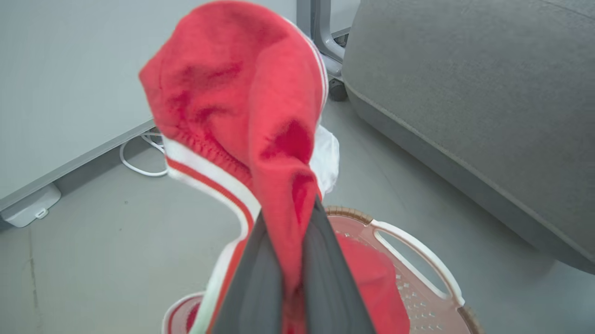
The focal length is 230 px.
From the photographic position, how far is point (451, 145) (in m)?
0.355

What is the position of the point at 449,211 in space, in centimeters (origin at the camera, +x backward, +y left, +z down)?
(-43.8, -29.5, 10.1)

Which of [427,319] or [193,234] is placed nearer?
[427,319]

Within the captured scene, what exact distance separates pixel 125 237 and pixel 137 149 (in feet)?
0.708

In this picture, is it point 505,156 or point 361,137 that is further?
point 361,137

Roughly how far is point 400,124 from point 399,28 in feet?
0.525

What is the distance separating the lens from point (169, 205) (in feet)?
1.468

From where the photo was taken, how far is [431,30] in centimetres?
30.2

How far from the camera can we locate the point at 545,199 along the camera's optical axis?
27.8cm

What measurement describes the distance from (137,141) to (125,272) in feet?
1.001

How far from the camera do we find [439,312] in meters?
0.238

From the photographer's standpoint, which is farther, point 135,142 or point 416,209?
point 135,142

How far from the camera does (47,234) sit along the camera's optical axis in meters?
0.408

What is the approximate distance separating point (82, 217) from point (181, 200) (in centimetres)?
19.5

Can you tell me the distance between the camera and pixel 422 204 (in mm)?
450

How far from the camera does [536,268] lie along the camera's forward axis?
0.366 metres

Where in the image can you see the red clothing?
(241, 107)

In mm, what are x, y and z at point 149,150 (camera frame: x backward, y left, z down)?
(-530, 348, -23)
